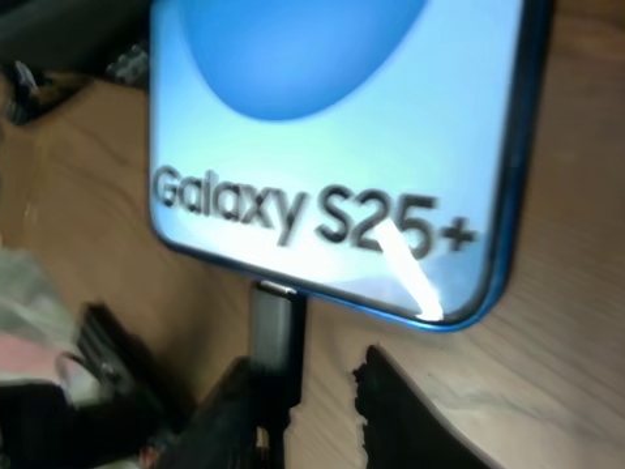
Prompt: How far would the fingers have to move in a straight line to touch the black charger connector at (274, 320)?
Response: roughly 2.3 cm

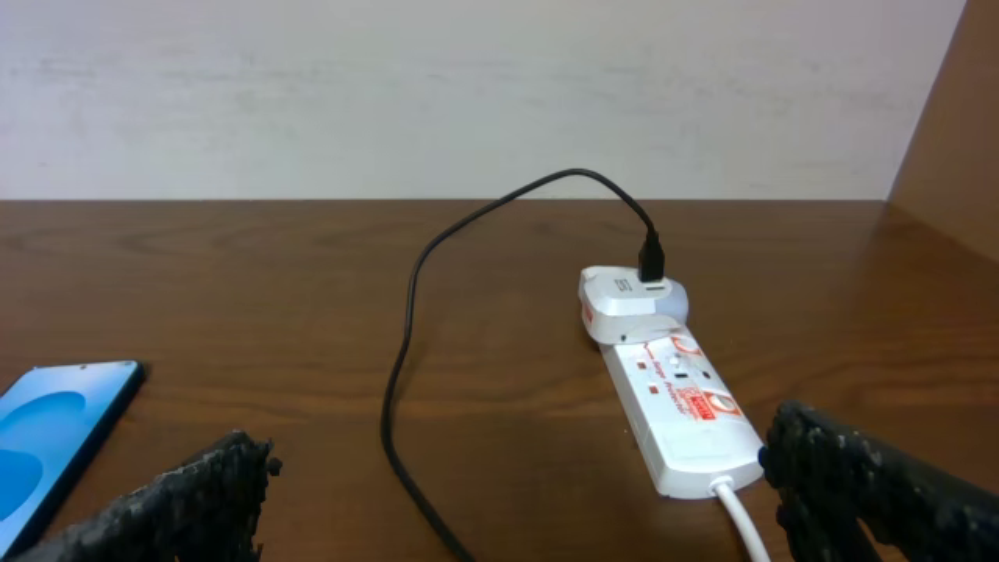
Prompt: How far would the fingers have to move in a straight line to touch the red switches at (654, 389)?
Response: roughly 23.7 cm

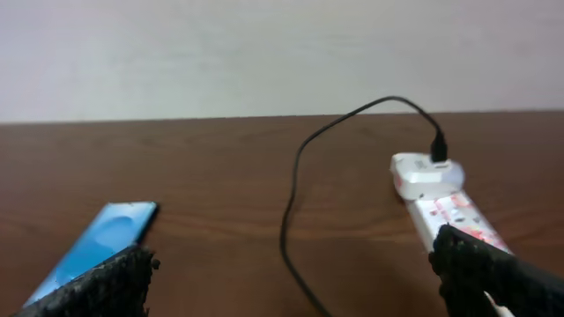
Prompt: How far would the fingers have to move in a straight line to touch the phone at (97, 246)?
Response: roughly 31.0 cm

